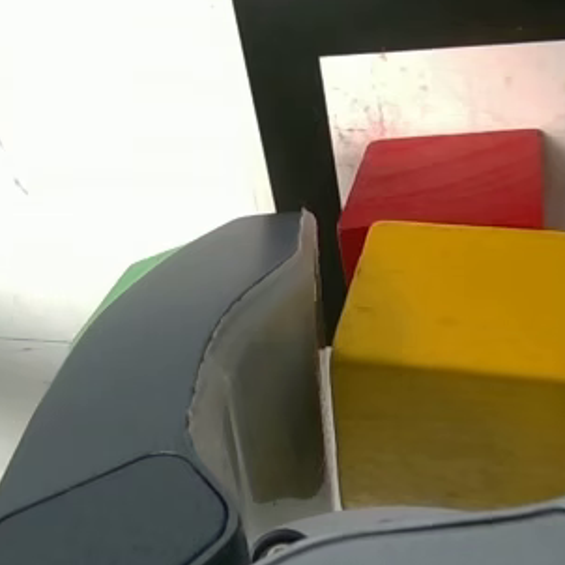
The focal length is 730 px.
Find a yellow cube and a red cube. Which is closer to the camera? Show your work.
Yellow cube: pixel (472, 360), depth: about 10.9 cm
Red cube: pixel (449, 180), depth: about 15.5 cm
Compare the depths: 10.9 < 15.5
Closer: yellow cube
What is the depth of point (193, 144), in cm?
18.9
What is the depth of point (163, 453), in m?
0.076
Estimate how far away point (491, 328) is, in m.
0.113
